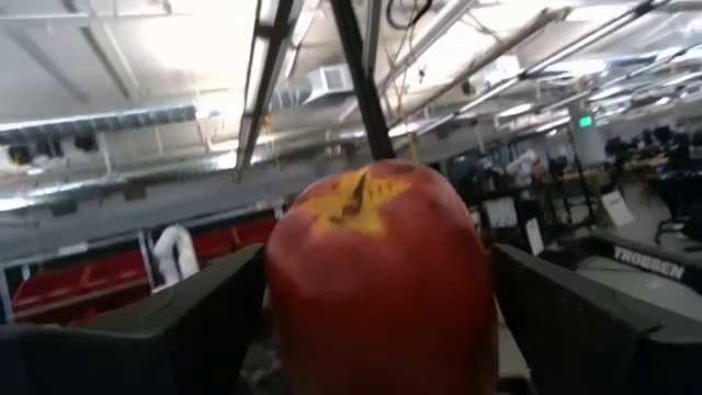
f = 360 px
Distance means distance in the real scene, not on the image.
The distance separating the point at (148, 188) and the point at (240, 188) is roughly 116 cm.
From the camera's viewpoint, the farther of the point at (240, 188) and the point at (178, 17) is the point at (240, 188).
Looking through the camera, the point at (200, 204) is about 472 cm away.
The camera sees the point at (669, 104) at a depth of 481 cm.
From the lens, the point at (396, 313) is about 8 cm away.
